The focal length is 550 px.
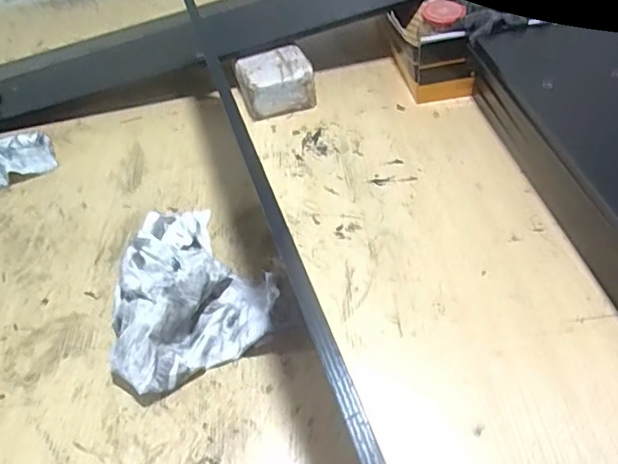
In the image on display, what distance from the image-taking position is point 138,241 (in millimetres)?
629

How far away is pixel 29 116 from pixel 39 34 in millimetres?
359

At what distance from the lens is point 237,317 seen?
58.5 cm

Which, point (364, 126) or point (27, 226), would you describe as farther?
point (364, 126)

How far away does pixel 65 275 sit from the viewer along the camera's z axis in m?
0.668

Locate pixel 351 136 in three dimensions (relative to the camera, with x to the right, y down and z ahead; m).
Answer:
(0.063, -0.143, 0.821)

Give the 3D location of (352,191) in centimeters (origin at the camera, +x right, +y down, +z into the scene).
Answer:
(5.9, -5.4, 73.5)

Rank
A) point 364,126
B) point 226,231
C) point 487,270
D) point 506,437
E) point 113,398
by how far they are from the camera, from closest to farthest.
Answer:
1. point 506,437
2. point 113,398
3. point 487,270
4. point 226,231
5. point 364,126

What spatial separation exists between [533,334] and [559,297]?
0.061 meters

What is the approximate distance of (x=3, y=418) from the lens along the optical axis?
21.46 inches

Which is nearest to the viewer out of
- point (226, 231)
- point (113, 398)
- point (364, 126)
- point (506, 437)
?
point (506, 437)

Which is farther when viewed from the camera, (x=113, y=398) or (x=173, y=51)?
(x=173, y=51)

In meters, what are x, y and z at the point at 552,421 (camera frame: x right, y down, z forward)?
(0.216, 0.168, 0.486)

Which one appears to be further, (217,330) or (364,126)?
(364,126)

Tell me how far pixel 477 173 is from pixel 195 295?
409 mm

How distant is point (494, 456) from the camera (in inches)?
18.53

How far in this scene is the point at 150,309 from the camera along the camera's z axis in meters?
0.576

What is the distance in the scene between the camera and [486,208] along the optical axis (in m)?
0.691

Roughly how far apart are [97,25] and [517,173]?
95.1 centimetres

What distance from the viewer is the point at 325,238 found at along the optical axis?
677 millimetres

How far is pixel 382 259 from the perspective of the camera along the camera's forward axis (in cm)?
64.3

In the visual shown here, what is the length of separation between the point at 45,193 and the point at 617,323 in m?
0.745

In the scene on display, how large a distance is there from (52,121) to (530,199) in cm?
75.4
